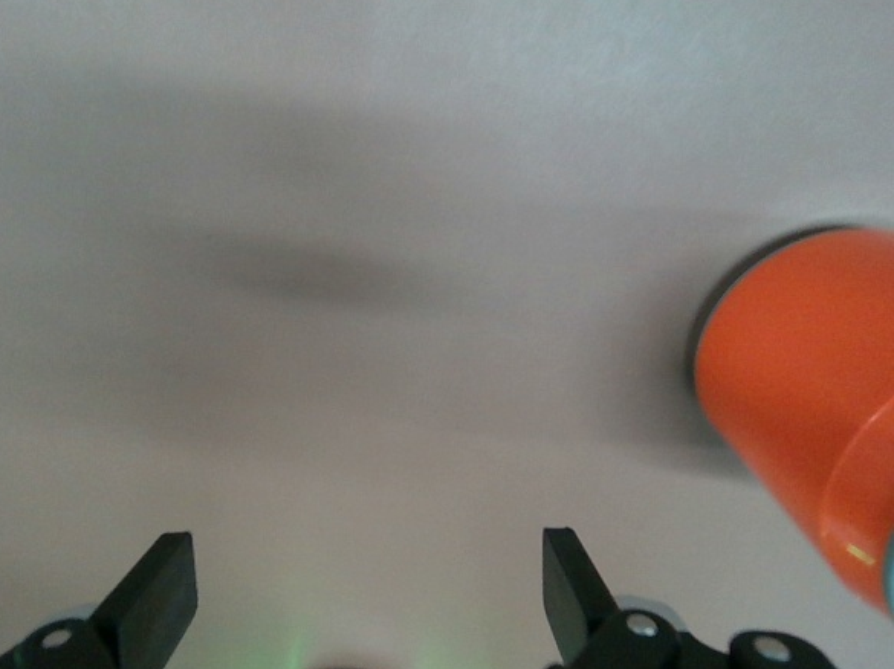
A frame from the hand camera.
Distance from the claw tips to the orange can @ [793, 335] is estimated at 0.289 meters.
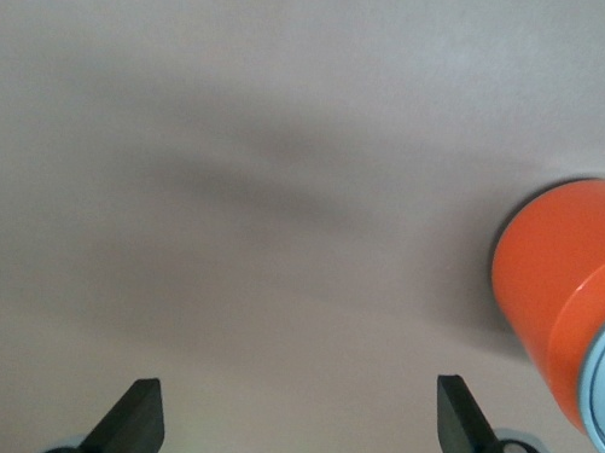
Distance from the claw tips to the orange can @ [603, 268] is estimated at 0.242 meters.
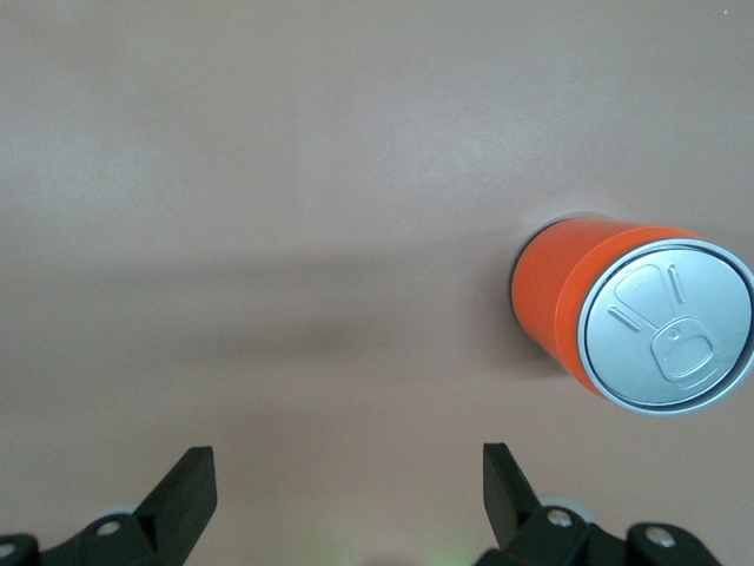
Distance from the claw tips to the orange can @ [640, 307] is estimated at 0.341 meters.
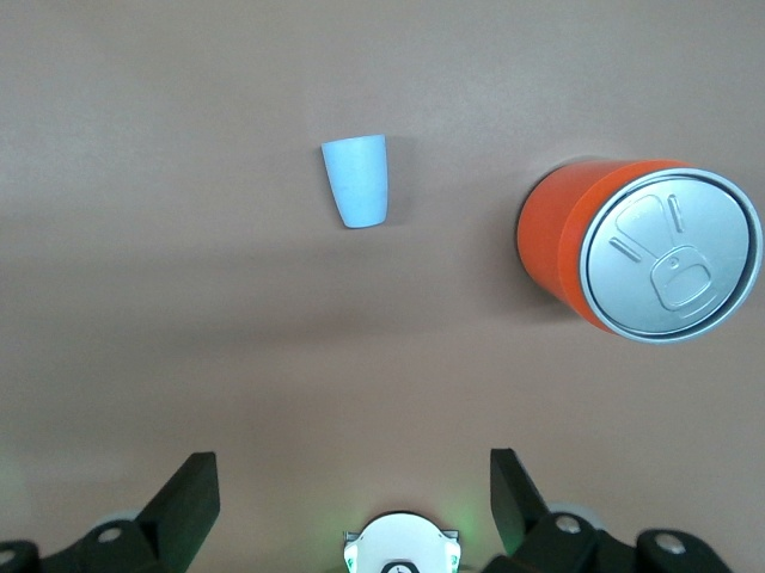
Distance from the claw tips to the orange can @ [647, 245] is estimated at 0.370 meters.
